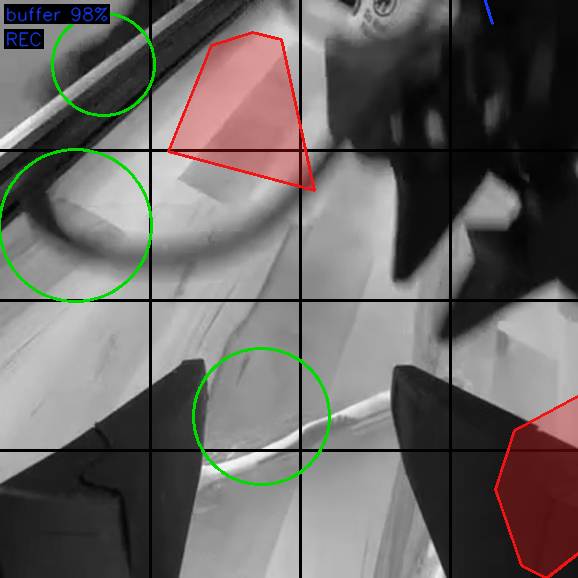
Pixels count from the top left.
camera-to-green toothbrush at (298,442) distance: 24.2 cm.
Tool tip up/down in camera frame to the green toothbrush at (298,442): Down.
